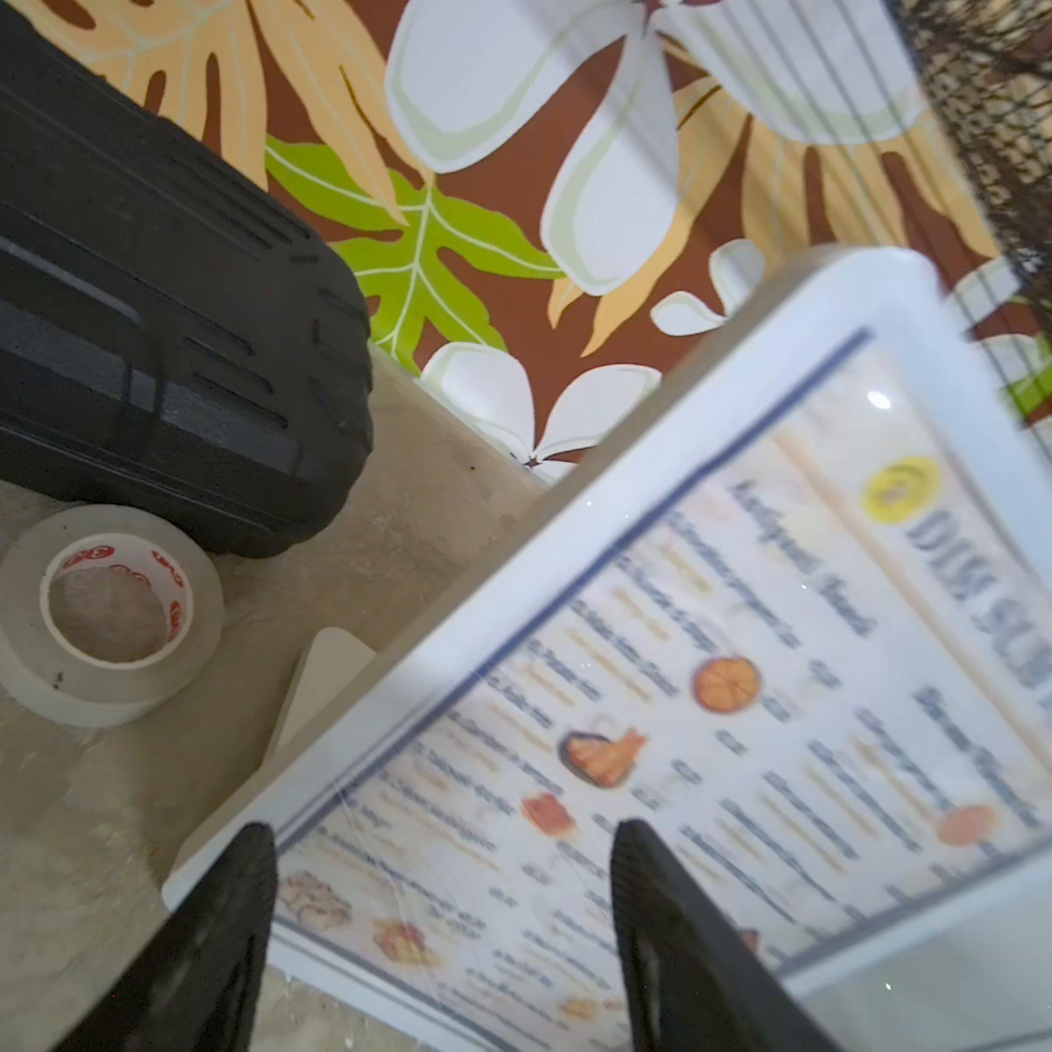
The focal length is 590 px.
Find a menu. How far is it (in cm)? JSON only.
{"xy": [811, 681], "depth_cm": 12.7}
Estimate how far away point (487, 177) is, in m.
0.346
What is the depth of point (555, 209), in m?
0.353
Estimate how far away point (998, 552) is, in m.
0.113
